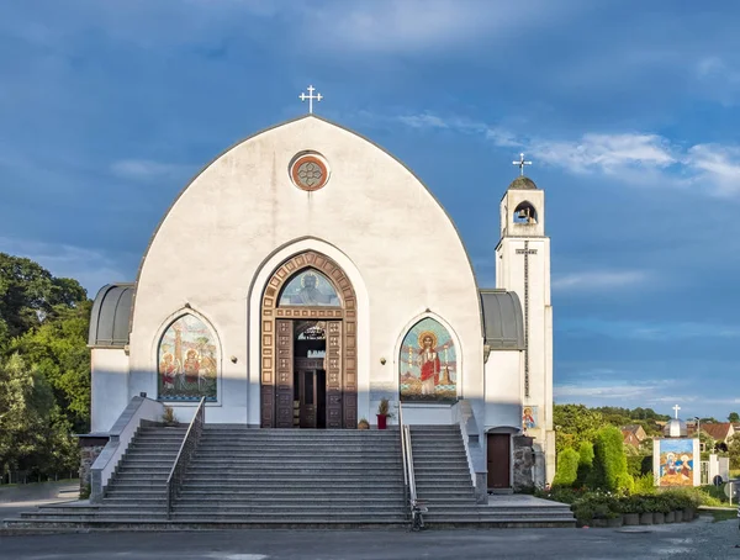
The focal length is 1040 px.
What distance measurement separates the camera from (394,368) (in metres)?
27.9

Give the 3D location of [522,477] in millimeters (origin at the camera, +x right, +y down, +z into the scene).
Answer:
(4133, 5372, 28094)

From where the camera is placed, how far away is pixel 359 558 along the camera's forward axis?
620 inches

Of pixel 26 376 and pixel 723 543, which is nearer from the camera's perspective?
pixel 723 543

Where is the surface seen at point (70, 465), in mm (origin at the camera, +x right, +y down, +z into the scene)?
(-15068, 9351, 52156)

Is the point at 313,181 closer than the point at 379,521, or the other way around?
the point at 379,521

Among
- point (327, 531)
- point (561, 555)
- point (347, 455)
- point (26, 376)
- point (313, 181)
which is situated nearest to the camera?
point (561, 555)

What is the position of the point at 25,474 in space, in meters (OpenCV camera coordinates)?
(-15.73, 8.87, 47.25)

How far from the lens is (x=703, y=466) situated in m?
42.4

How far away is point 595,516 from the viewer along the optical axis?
2111cm

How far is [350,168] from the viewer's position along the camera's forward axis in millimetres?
28625

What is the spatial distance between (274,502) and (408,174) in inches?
425

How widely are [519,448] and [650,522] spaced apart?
22.8 ft

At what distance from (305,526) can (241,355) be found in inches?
317

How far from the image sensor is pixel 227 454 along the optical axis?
2388 centimetres

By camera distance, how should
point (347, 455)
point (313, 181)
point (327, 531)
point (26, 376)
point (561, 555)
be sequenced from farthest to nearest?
point (26, 376) > point (313, 181) > point (347, 455) > point (327, 531) > point (561, 555)

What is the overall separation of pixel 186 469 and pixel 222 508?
2136 mm

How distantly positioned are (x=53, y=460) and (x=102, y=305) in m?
21.4

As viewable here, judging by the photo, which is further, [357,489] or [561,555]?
[357,489]

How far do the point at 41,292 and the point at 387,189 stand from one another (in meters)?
40.1

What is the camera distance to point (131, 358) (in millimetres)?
27578

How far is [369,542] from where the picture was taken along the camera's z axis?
59.6 feet

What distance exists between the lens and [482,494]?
72.0 ft
